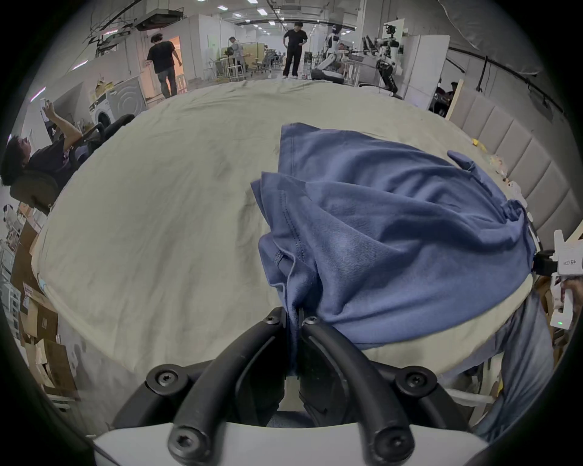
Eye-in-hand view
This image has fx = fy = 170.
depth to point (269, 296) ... 5 in
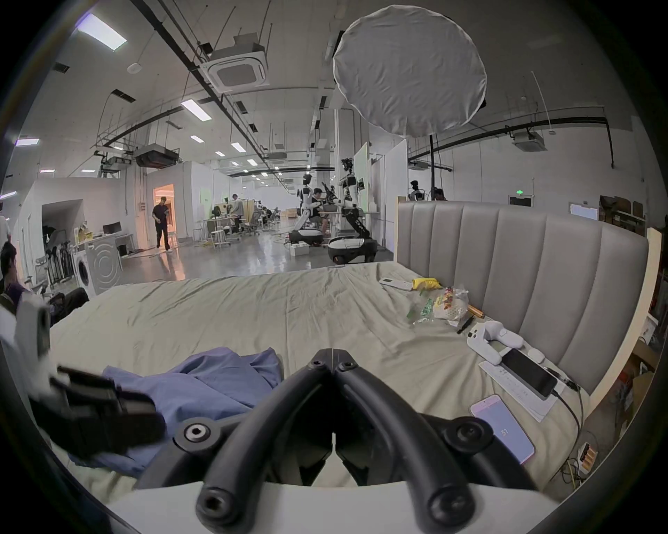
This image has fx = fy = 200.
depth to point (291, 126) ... 243 in
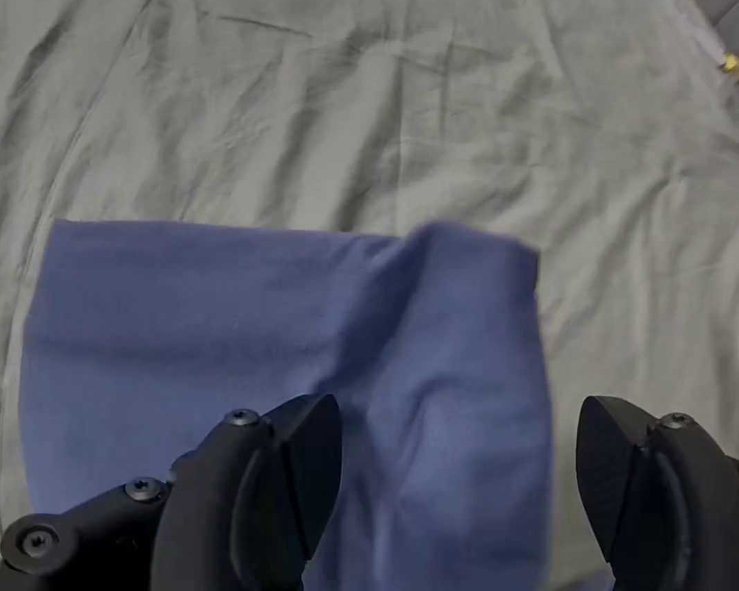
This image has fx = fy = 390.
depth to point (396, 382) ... 8 in
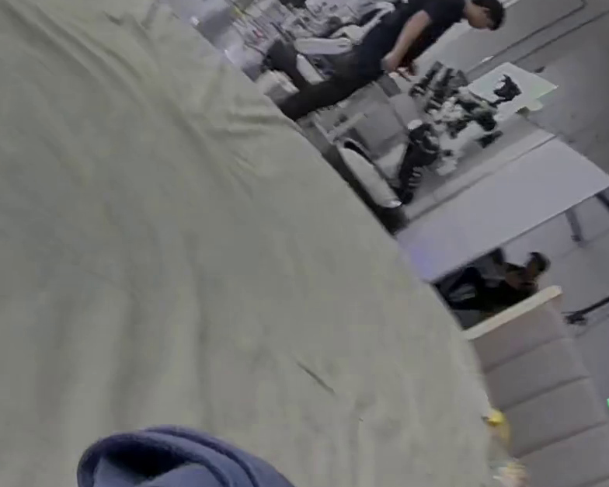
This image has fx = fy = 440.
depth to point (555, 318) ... 53 in
